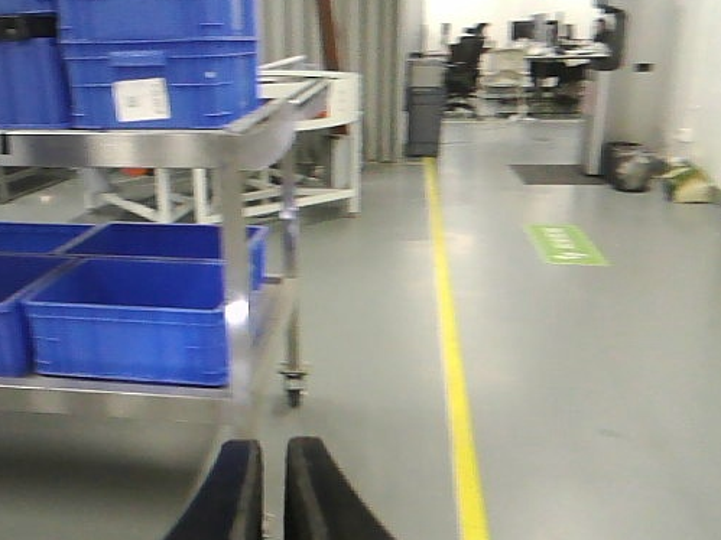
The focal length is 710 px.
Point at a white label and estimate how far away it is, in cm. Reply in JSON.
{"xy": [142, 98], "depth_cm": 137.1}
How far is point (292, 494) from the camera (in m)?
0.102
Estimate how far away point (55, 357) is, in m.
1.474
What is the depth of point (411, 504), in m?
1.680
